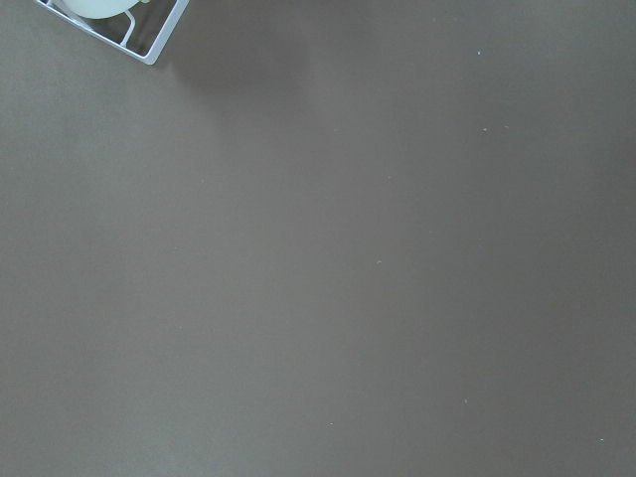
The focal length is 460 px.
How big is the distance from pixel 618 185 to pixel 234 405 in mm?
367

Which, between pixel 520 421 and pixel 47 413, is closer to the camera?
pixel 520 421

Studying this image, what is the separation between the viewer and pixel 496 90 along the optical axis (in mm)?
388

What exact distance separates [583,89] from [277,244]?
28.6cm

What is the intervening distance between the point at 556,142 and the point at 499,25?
0.11 metres

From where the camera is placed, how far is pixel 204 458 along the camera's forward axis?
1.277ft

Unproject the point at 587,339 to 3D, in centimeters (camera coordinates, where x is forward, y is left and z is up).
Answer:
(37.3, -21.8, -7.9)

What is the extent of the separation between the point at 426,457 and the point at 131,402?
0.25 meters

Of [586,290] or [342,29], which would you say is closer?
[586,290]

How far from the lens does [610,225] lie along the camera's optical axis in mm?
376

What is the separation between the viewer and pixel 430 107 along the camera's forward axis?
15.39 inches

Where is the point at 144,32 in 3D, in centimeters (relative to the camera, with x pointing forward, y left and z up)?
(41.0, 15.4, 18.6)

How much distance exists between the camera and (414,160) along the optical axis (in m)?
0.39

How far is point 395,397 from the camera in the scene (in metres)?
0.38

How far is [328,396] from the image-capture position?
0.39 metres

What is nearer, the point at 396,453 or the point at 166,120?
the point at 396,453

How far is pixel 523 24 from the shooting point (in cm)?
38.9

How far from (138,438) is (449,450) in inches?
10.27

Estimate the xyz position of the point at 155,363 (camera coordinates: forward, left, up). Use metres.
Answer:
(0.396, 0.139, -0.104)

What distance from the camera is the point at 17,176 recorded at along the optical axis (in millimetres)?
412

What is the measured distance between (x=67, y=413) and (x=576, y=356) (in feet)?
1.41
